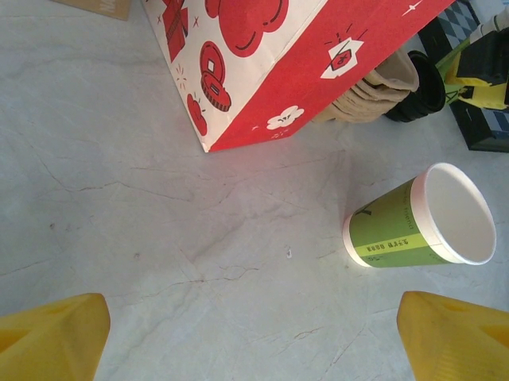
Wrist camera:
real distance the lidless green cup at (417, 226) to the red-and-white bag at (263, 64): 17.1 centimetres.
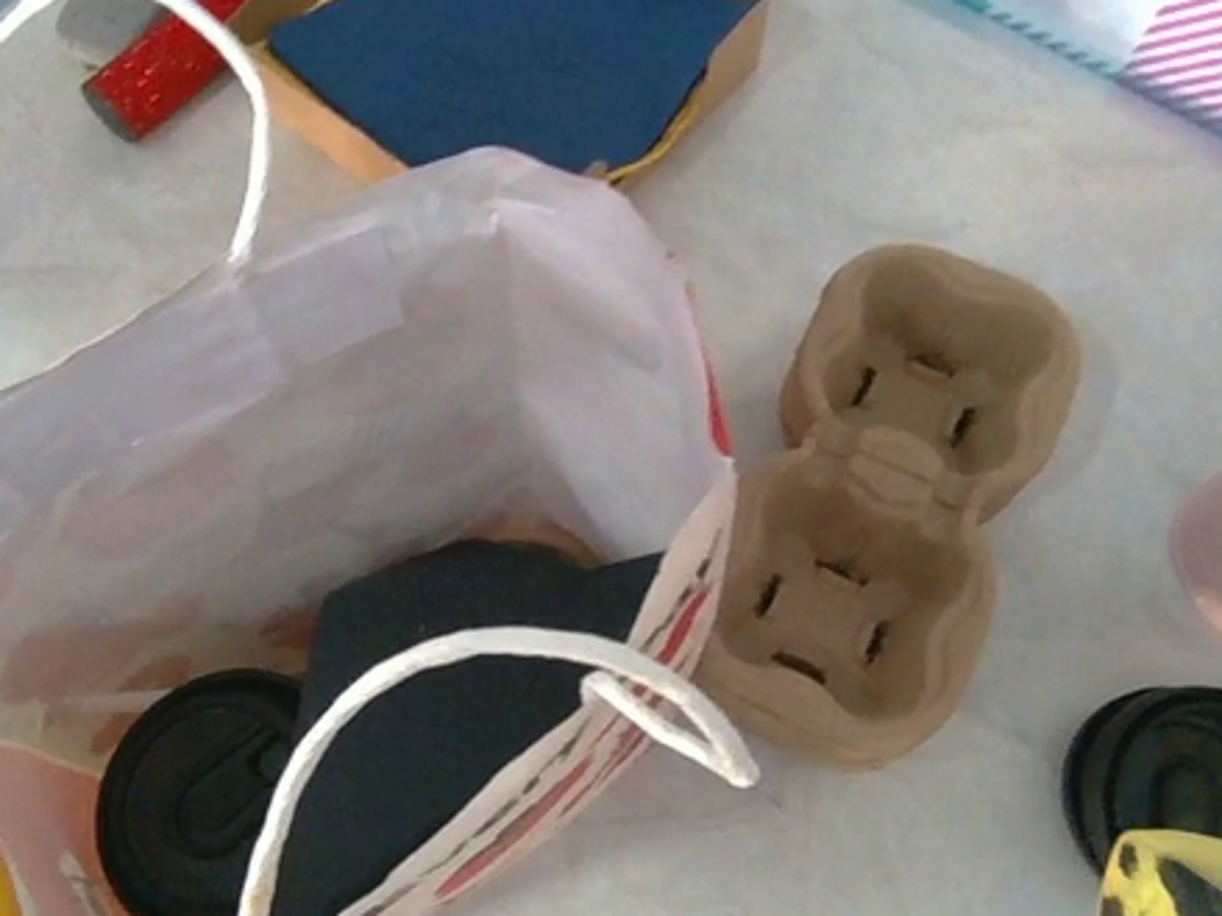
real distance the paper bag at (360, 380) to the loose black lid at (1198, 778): 36.1 centimetres.
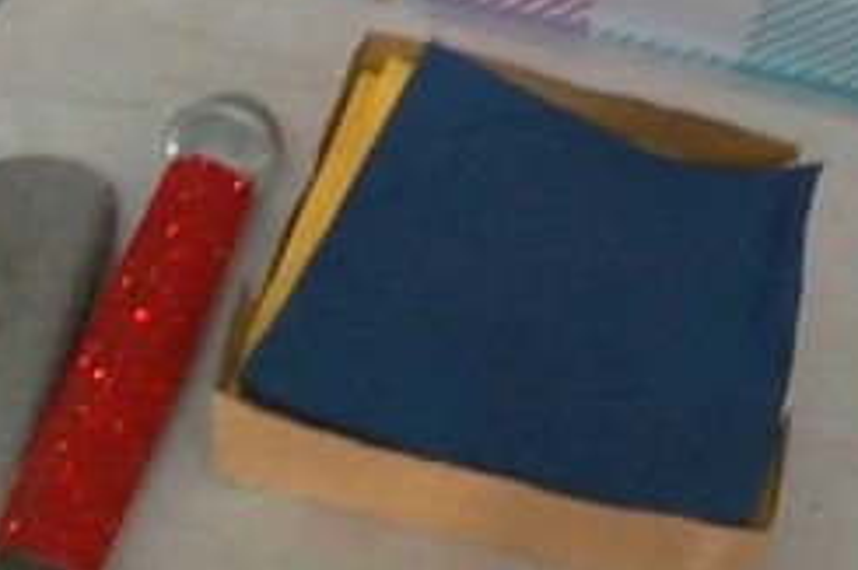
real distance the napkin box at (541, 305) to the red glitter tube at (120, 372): 16.8 centimetres.
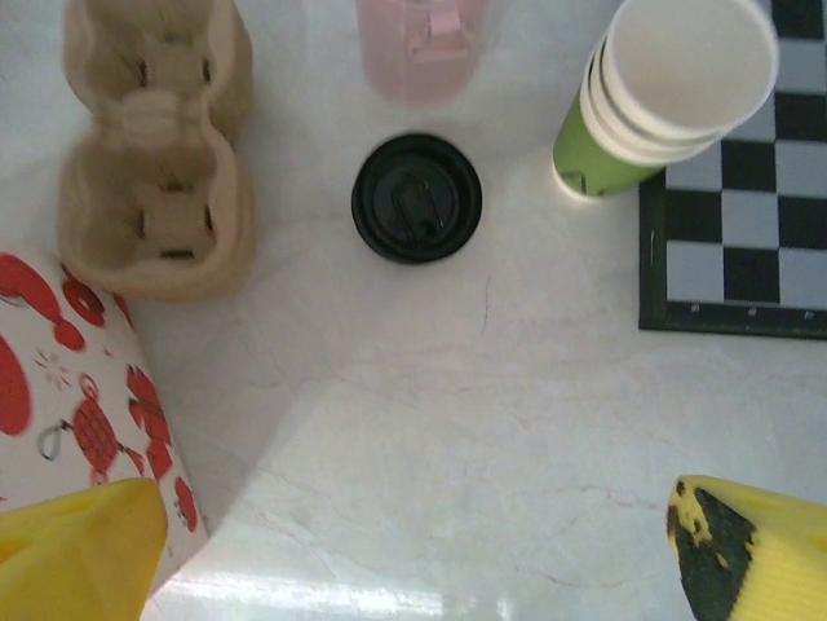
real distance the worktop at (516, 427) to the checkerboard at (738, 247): 20.2 centimetres.
